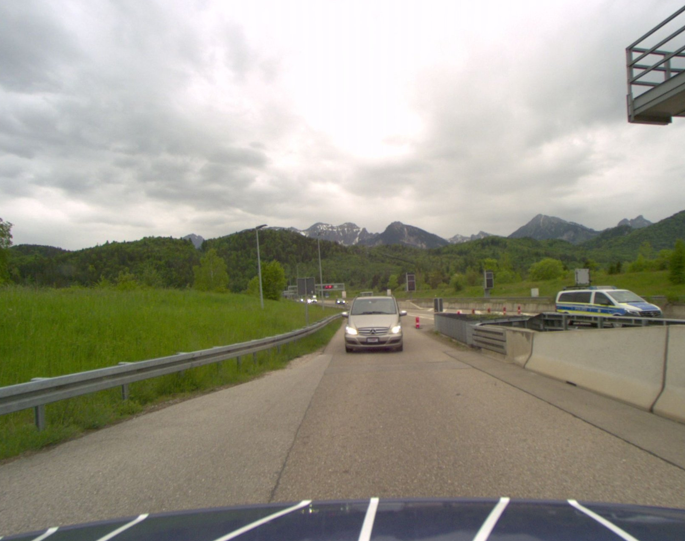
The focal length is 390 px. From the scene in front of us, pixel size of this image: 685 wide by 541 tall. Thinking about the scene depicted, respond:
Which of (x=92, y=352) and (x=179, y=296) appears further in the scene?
(x=179, y=296)

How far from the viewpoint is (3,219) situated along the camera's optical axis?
35464 mm

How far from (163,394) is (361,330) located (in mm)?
6114

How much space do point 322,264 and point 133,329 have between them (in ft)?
131

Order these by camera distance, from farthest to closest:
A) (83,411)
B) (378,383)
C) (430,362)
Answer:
(430,362) → (378,383) → (83,411)

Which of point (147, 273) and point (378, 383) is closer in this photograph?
point (378, 383)

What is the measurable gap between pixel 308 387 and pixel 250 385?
149 centimetres

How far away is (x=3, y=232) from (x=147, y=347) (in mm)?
33329

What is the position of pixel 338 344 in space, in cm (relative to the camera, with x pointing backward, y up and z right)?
(-1625, -315, -8)

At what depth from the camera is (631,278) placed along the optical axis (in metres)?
52.5

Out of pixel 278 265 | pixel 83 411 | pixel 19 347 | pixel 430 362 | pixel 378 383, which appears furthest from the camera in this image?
pixel 278 265

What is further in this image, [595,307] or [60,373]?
[595,307]

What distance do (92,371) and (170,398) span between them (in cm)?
193

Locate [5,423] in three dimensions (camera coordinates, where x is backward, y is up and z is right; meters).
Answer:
(-4.40, -1.68, -3.63)

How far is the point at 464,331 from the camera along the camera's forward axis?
1350cm

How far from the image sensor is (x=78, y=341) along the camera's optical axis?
31.6ft

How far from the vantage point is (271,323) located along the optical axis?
1785 cm

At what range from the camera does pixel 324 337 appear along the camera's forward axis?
17.0 metres

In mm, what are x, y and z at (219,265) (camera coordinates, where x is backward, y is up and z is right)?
(-61605, 561, -18491)

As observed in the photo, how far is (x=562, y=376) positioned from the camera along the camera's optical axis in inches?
263

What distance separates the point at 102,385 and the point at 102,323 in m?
6.38

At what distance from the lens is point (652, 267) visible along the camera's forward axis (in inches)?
2280

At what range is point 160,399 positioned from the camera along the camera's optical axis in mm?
7088
